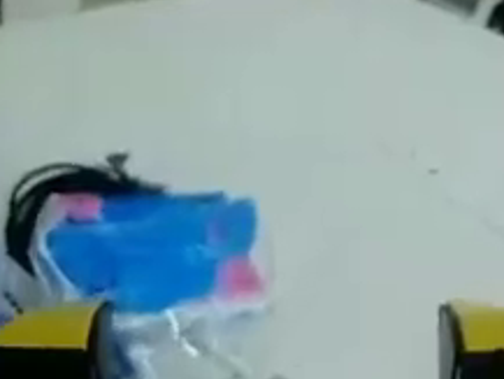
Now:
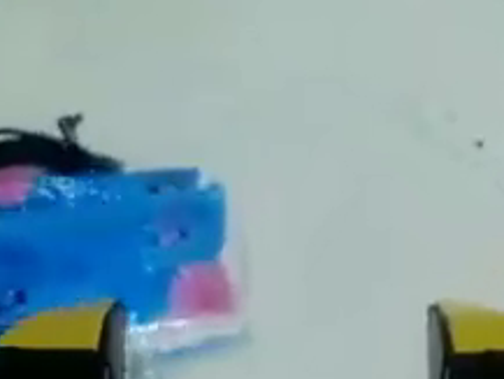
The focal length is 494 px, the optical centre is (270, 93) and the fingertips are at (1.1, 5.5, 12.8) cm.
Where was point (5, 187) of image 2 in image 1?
[82, 205]
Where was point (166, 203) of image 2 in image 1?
[211, 212]
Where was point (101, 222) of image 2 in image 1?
[169, 226]
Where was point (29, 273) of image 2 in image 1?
[116, 264]
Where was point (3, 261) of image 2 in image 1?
[93, 257]
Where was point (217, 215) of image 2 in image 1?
[251, 222]
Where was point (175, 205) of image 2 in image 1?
[219, 214]
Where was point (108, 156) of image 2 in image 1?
[155, 183]
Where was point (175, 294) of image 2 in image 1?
[221, 278]
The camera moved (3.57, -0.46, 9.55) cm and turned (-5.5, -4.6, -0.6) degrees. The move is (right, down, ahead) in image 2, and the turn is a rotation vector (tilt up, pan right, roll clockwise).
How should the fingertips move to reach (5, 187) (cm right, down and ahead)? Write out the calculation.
Same point in image 1: (82, 205)
Lens distortion: too large to triangulate
Depth ≈ 22.5 cm
Right of the camera ≈ -13.6 cm
Down from the camera ≈ 4.8 cm
Offset = (right, down, depth) − fingertips = (-13.6, 4.8, 22.5) − (1.1, 5.5, 12.8) = (-14.7, -0.7, 9.7) cm
Would closing now pinch that exact spot? no
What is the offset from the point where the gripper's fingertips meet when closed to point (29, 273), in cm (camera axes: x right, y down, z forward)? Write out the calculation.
Same point in image 1: (116, 264)
Lens distortion: too large to triangulate
Depth ≈ 18.1 cm
Right of the camera ≈ -10.2 cm
Down from the camera ≈ 7.6 cm
Offset = (right, down, depth) − fingertips = (-10.2, 7.6, 18.1) − (1.1, 5.5, 12.8) = (-11.3, 2.1, 5.3) cm
Would closing now pinch that exact spot? no
